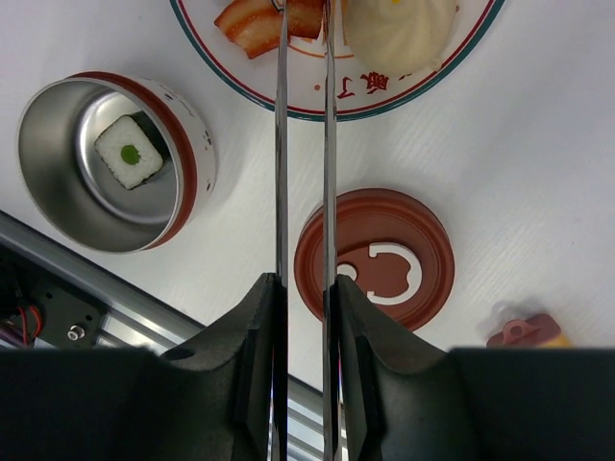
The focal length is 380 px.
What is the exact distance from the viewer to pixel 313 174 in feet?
0.878

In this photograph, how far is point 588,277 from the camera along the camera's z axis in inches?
10.40

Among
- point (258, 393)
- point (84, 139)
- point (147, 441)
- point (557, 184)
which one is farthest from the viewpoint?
point (84, 139)

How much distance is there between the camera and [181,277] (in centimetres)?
31.6

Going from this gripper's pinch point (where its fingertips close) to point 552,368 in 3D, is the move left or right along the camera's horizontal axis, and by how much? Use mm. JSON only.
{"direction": "right", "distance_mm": 23}

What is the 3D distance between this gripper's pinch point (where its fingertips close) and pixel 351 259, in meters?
0.123

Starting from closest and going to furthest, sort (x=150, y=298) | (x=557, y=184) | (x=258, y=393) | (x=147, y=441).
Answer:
1. (x=147, y=441)
2. (x=258, y=393)
3. (x=557, y=184)
4. (x=150, y=298)

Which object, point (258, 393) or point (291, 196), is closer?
point (258, 393)

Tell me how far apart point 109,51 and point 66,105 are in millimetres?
49

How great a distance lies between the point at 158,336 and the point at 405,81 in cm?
29.6

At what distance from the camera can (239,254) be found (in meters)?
0.300

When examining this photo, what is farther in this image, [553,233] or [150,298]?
[150,298]

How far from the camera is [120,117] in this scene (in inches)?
9.56

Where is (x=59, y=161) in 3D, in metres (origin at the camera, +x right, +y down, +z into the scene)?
(-0.179, -0.052, 0.264)

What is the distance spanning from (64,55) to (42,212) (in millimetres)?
114

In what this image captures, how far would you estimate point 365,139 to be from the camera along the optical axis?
0.833 ft

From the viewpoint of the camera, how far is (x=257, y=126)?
10.29 inches

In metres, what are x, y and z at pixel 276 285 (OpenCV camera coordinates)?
(-0.012, 0.018, 0.130)

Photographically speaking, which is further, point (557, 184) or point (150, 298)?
point (150, 298)

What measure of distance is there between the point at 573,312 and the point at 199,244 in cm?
28.9

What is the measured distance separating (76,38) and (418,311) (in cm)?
30.9

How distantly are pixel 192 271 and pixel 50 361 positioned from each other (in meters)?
0.289

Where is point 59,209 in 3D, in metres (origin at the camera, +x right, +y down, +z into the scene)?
(-0.174, -0.017, 0.257)

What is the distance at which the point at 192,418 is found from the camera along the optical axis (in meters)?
0.051

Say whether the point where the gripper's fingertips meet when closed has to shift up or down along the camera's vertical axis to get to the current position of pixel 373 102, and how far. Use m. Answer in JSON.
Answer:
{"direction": "up", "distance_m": 0.099}

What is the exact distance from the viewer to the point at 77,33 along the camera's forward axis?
0.842ft

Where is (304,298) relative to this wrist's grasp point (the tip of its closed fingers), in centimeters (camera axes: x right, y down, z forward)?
(-0.4, 2.9, 13.6)
